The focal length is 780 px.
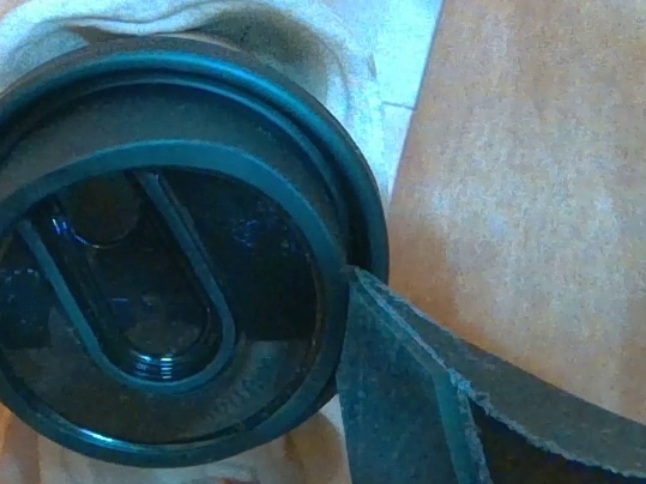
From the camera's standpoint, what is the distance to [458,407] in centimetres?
9.4

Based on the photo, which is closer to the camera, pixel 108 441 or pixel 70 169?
pixel 70 169

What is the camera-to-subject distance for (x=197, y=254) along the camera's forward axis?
13.4cm

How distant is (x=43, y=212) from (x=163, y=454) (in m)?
0.052

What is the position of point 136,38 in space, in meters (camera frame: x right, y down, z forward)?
(-0.033, -0.036, 0.133)

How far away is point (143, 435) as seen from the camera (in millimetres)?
145

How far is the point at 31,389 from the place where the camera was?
5.50 inches

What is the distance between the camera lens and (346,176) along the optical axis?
0.142m

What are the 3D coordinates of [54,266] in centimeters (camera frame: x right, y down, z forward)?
(-4.7, 0.5, 13.0)

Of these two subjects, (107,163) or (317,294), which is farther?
(317,294)

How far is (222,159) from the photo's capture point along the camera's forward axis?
12.2 centimetres

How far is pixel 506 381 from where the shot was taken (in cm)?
9.9

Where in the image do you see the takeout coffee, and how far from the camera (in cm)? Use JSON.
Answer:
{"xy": [160, 254], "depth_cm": 13.8}

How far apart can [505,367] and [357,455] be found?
4.3 centimetres

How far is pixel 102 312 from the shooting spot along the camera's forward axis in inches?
5.44

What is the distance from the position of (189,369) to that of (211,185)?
0.115ft

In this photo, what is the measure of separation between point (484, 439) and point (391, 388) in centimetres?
3.2
